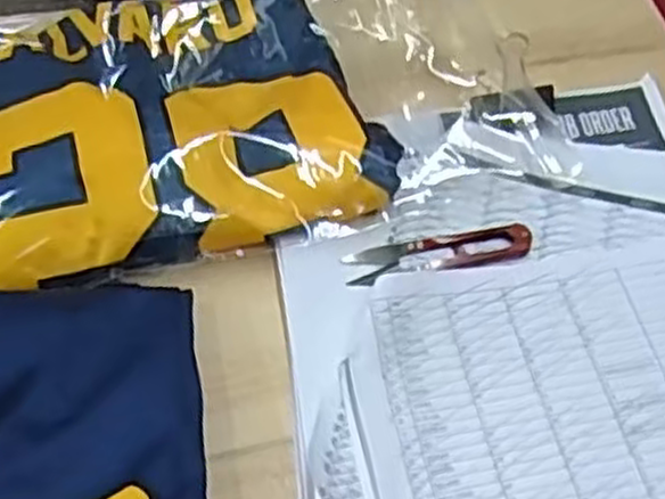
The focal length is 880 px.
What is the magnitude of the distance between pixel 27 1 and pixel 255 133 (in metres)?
1.374

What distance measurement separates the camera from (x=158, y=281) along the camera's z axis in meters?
0.462

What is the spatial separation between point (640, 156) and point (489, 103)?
9.3cm

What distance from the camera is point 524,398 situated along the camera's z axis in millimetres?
446

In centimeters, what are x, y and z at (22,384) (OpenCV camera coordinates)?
(-14.2, 6.2, 39.3)

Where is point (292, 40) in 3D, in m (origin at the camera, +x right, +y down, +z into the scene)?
(-0.026, -0.130, 0.557)

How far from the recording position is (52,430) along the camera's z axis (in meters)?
0.386

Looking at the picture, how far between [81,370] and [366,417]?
138 millimetres

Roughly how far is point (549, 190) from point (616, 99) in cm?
9.2

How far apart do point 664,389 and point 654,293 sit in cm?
5.6

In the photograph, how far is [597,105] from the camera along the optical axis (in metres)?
0.562

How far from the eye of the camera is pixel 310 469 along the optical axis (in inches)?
16.30

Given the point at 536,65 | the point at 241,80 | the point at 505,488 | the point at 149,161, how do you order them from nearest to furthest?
1. the point at 505,488
2. the point at 149,161
3. the point at 241,80
4. the point at 536,65

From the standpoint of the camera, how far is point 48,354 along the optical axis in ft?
1.335

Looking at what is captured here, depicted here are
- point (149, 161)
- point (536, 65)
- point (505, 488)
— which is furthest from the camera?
point (536, 65)

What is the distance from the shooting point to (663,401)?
1.463 feet

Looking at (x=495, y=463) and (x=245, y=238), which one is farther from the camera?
(x=245, y=238)

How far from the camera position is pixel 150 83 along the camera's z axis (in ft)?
1.635

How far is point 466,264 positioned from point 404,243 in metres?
0.036

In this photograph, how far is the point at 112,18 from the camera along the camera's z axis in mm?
539

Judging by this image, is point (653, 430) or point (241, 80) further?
point (241, 80)

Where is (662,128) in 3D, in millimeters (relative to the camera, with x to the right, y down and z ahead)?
(200, -73, 554)
